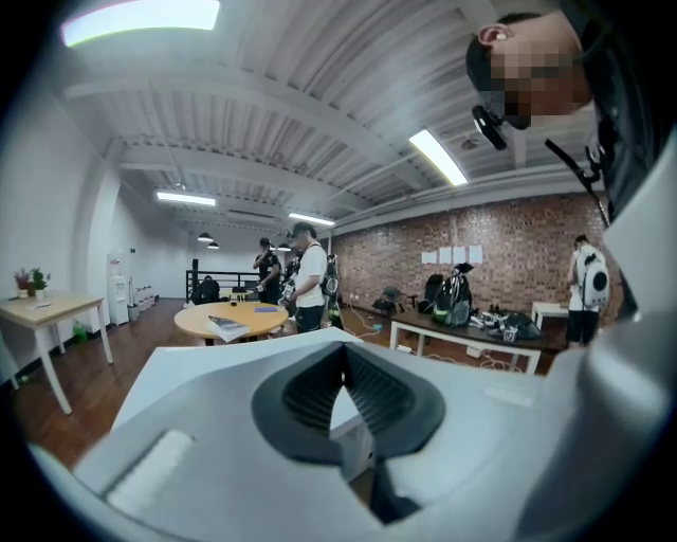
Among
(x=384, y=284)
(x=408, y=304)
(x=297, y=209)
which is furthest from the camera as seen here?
(x=297, y=209)

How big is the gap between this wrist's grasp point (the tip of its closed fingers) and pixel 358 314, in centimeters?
367.5

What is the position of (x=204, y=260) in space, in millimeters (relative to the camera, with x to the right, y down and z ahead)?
(-3834, -124, 3814)

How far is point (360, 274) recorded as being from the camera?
13.328ft

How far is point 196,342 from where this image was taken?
1.659 metres

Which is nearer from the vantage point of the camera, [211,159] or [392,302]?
[211,159]

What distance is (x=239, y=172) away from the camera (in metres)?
1.986

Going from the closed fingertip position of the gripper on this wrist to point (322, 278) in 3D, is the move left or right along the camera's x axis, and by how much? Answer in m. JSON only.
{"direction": "left", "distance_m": 0.146}

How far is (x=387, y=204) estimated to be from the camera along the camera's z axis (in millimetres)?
2933

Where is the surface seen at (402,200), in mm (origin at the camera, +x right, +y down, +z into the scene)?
(1175, -1179, 2672)

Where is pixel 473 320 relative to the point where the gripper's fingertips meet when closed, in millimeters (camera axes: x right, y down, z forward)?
(976, 347, 811)

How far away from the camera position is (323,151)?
2.010 metres

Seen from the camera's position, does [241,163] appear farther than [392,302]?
No

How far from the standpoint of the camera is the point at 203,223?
3722 millimetres

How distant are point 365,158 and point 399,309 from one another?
2874 millimetres

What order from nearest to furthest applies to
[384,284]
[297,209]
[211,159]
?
[211,159], [384,284], [297,209]

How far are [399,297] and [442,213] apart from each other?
1849mm

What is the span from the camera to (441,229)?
252.1 centimetres

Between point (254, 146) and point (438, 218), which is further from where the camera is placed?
point (438, 218)

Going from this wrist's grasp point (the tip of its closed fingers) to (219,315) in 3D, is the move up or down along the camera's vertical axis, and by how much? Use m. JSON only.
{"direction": "down", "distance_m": 0.338}

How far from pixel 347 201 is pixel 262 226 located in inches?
105.29

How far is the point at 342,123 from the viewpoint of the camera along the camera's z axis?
1.318m

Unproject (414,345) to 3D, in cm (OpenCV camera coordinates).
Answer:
(107.6, 113.7, 199.0)

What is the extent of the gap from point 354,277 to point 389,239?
1.390 m

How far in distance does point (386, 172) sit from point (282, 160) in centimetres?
171.0

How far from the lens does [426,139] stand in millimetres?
1023

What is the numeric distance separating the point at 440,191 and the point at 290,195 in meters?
3.026
